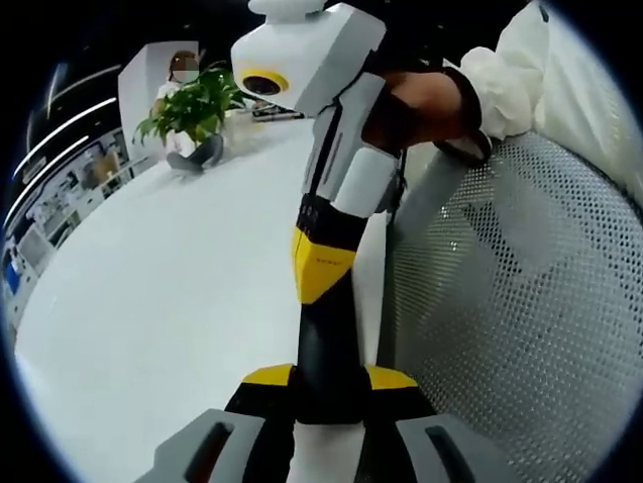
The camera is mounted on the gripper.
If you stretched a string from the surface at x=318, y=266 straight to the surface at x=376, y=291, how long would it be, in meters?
roughly 0.077 meters
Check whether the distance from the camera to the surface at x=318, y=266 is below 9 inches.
yep
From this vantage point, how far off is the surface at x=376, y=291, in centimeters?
I'd say 16.4 centimeters.
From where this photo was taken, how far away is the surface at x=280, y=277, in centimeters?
The camera is 18.6 centimeters from the surface at x=280, y=277.
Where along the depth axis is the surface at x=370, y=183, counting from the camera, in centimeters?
Somewhere near 8.1 centimeters.
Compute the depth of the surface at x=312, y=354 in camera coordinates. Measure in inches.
Its depth is about 4.3 inches.
